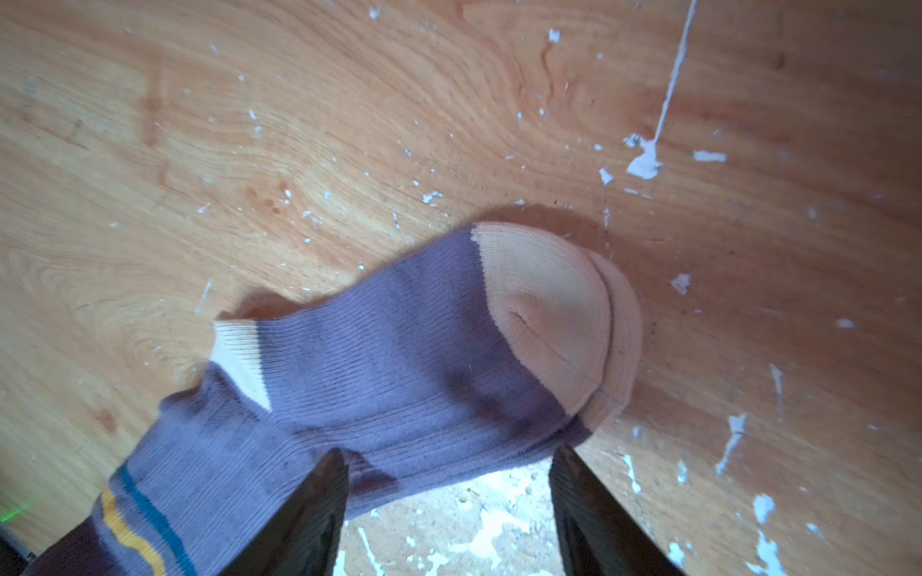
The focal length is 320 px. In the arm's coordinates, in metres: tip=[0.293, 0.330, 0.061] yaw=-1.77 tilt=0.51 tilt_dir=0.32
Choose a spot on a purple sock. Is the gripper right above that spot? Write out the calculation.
Purple sock: at (399, 358)
Spot straight below the gripper: (468, 414)
Gap right in the image ≈ -0.028 m
Gap up in the image ≈ 0.019 m
Image right, in the arm's axes = (cos(yaw), sin(yaw)) = (cos(-1.77), sin(-1.77)) = (-0.198, -0.980)
Image up, in the arm's axes = (-sin(yaw), cos(yaw)) = (0.980, -0.198)
Move = gap right × image right + gap up × image up = -0.028 × (-0.198, -0.980) + 0.019 × (0.980, -0.198) = (0.024, 0.024) m
Goal = tip + move = (0.293, 0.330) + (0.024, 0.024) = (0.317, 0.354) m
Length of the move = √(0.024² + 0.024²) = 0.034 m
Lined up (within 0.02 m)? 0.034 ≥ 0.02, so no
